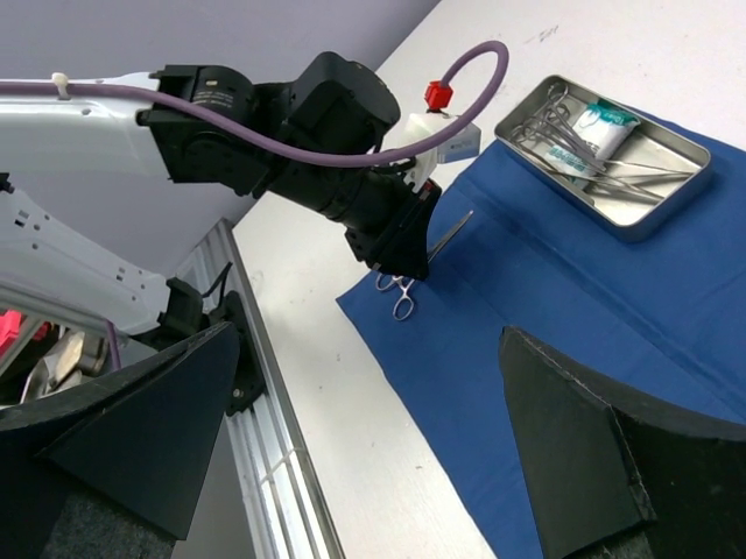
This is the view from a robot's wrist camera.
How far is the tray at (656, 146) from my fingertips (centimetres)?
around 38.7 cm
